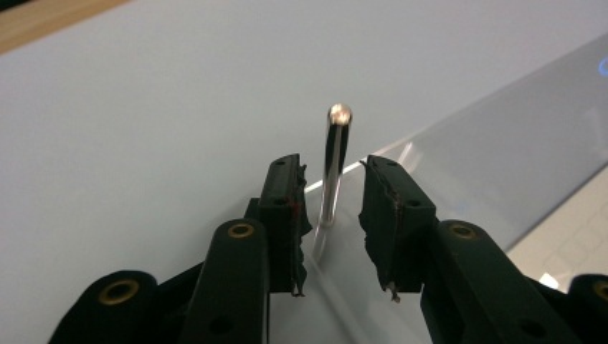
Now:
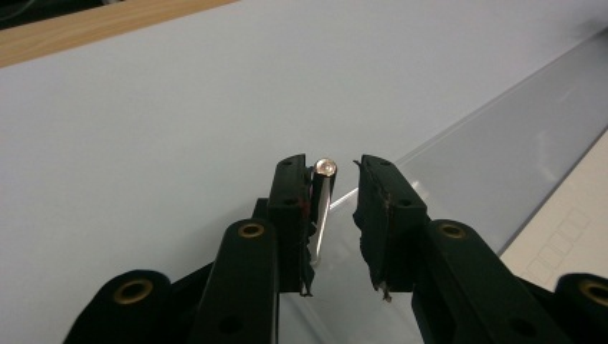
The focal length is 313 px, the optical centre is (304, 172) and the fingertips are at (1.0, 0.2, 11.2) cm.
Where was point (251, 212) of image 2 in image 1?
[244, 212]
